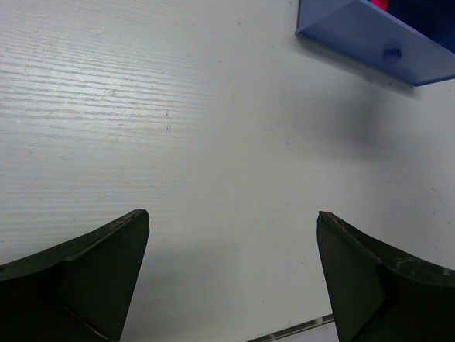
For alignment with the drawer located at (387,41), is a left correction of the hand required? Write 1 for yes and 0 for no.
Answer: 0
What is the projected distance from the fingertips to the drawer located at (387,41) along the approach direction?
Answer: About 232 millimeters, forward only.
